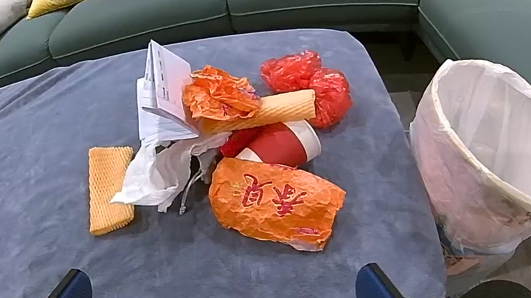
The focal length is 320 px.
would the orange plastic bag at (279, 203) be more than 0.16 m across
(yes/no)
No
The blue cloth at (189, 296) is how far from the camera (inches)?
13.0 in
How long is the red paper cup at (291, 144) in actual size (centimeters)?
9.0 cm
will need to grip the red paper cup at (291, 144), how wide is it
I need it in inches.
1.9 in
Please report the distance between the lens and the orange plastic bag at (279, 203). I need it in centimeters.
33.2 cm
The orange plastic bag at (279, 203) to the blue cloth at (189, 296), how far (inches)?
5.5 in
